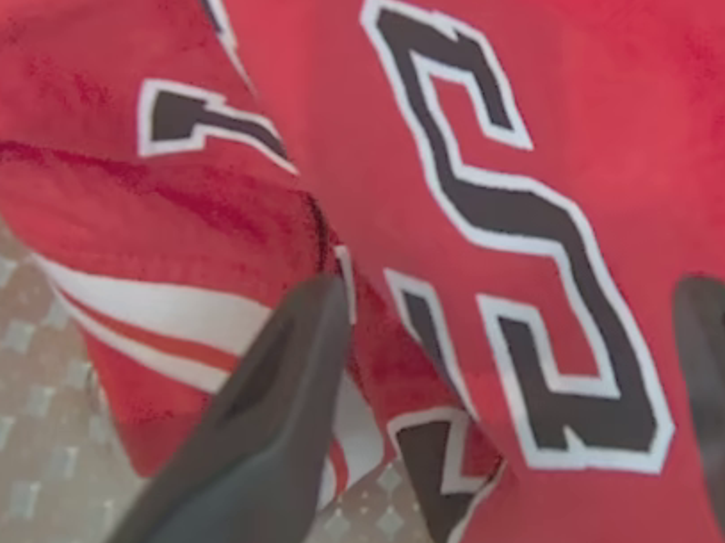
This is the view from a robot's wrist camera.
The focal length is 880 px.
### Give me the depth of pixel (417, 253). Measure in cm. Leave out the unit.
11.8

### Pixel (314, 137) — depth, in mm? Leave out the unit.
118

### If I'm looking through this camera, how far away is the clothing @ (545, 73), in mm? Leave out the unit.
123

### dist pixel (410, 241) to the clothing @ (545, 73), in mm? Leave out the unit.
32

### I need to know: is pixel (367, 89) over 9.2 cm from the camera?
yes

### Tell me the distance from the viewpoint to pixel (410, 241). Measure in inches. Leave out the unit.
4.6

